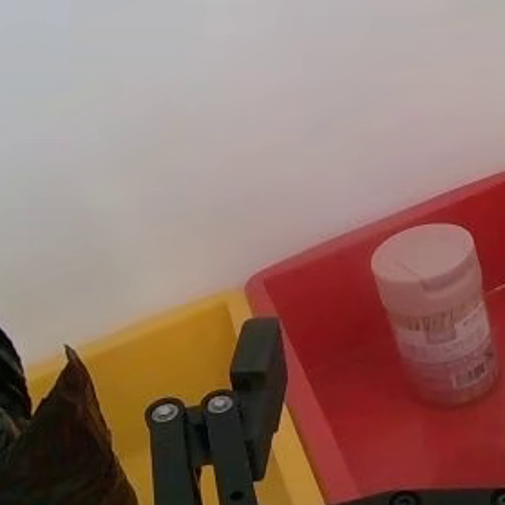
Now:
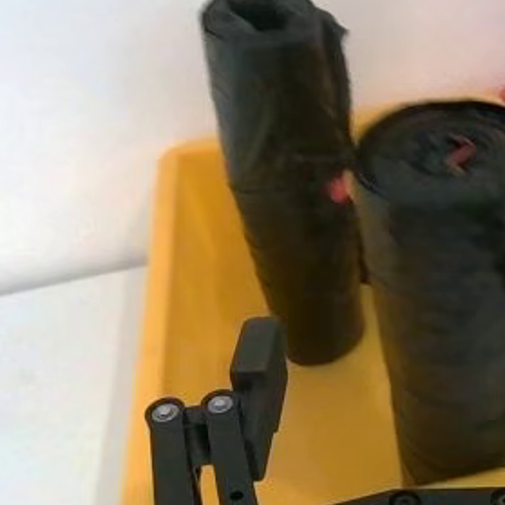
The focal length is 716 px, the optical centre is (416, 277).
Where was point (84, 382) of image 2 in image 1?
out of view
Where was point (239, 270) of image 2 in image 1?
out of view
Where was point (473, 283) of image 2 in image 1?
out of view
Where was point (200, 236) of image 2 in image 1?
out of view
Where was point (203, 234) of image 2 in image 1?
out of view
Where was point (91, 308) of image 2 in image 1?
out of view
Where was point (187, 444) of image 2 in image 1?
on the gripper
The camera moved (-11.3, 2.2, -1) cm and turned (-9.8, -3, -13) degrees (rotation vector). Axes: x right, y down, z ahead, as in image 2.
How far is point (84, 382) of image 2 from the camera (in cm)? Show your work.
Same point in image 1: out of view, so can't triangulate
Depth by eye ≈ 35.5 cm
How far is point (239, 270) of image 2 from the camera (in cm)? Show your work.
Same point in image 1: out of view, so can't triangulate
Depth by eye ≈ 38.1 cm
